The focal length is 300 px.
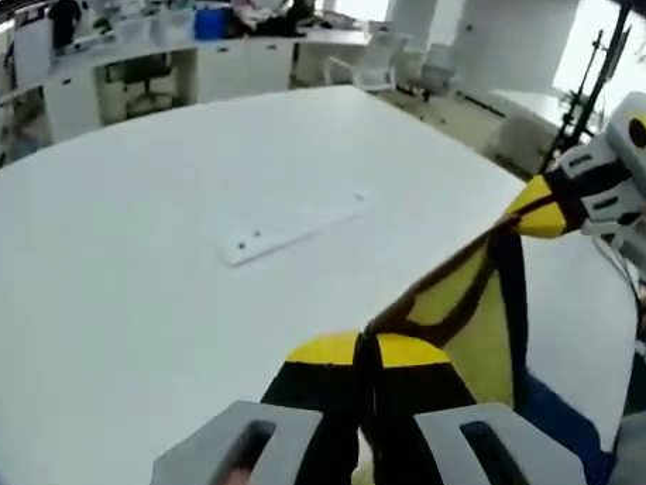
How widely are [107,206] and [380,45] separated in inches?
88.14

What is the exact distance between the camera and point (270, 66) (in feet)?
6.607

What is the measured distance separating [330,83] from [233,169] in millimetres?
1947

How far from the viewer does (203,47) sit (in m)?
1.628

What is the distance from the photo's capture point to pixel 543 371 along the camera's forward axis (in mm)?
293

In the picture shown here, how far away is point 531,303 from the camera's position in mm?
378

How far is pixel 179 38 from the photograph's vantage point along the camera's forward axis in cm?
158.4

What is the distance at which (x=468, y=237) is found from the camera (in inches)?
18.98

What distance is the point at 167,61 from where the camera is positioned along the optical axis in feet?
7.433

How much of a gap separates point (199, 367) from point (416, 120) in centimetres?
90.1

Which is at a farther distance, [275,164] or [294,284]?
[275,164]

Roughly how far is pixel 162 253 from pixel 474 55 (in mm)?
5225

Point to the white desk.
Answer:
(155, 255)

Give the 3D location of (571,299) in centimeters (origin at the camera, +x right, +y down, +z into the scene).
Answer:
(42.9, 11.9, 38.6)

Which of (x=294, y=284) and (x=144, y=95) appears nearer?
(x=294, y=284)

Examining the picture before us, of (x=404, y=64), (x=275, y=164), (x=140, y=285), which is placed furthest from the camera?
(x=404, y=64)

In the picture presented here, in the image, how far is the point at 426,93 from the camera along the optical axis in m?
3.064

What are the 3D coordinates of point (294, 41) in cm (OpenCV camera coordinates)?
(-28.1, -155.7, 196.5)
